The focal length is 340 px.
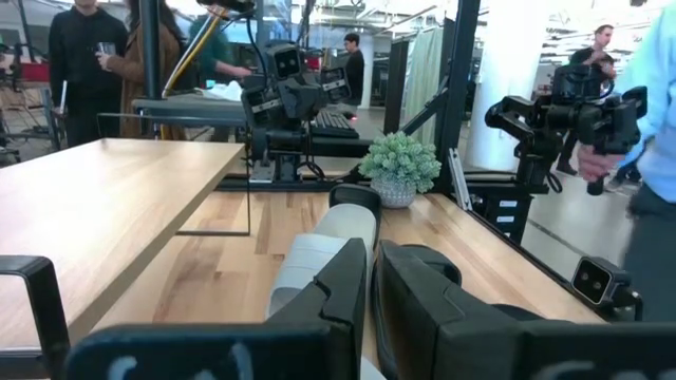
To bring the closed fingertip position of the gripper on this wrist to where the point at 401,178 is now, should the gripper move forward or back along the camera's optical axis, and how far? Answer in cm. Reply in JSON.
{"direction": "forward", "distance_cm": 54.7}

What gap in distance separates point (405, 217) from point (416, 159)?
0.119m

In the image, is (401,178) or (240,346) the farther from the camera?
(401,178)

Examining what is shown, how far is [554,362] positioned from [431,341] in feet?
0.087

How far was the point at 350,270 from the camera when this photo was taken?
8.0 cm

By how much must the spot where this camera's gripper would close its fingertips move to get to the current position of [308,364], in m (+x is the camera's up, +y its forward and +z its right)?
(0.001, -0.074, -0.013)

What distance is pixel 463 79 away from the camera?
716 millimetres

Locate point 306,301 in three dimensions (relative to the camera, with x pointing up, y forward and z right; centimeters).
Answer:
(-2.1, 6.5, -0.7)

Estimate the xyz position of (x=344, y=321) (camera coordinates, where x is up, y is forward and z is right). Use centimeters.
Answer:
(-2.2, 5.8, 0.1)

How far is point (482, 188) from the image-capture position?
32.67 inches

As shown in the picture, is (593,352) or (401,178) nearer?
(593,352)

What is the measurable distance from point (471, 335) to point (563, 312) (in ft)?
1.396

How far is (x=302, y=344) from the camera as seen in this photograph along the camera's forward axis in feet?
0.113

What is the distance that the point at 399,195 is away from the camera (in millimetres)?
665

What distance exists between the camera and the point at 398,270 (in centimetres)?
8.0

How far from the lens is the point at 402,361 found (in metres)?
0.076

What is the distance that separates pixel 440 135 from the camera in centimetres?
75.3

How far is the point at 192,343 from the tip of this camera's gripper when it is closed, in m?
0.079

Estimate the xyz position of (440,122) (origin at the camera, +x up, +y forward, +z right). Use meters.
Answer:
(0.154, 0.748, 0.219)

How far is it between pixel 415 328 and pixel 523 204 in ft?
2.995

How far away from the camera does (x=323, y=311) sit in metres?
0.061

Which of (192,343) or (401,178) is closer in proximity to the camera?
(192,343)

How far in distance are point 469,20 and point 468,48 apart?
0.051m

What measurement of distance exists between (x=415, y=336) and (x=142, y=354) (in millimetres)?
50
